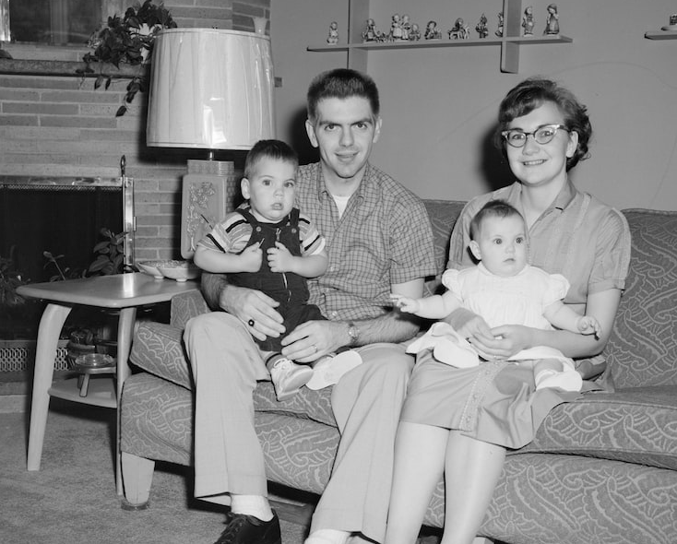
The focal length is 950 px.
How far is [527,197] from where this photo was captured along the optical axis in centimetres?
219

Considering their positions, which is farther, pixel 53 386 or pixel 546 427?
pixel 53 386

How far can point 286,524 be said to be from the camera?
7.70ft

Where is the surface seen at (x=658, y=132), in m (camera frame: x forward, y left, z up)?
(3.64, -1.22, 0.53)

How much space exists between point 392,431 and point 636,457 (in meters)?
0.47

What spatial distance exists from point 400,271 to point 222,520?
76 centimetres

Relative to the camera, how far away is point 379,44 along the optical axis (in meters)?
4.14

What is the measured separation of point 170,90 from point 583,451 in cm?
157

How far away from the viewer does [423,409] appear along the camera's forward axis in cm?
182

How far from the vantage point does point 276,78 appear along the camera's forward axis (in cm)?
463

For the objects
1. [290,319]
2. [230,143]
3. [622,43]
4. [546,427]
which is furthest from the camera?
[622,43]

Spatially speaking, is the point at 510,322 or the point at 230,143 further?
the point at 230,143

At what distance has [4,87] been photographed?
3.81m

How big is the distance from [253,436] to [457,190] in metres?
2.35

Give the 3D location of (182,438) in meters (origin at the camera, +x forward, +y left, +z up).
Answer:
(2.28, 0.37, -0.40)

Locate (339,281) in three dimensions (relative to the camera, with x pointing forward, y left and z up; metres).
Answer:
(2.33, 0.00, -0.02)

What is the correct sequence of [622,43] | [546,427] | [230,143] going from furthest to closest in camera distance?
[622,43] → [230,143] → [546,427]

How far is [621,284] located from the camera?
2040 millimetres

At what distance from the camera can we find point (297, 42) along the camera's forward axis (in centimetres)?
452

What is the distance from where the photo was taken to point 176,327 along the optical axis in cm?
243

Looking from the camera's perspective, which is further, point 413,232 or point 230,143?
point 230,143

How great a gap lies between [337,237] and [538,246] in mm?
492

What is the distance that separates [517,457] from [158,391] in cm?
92
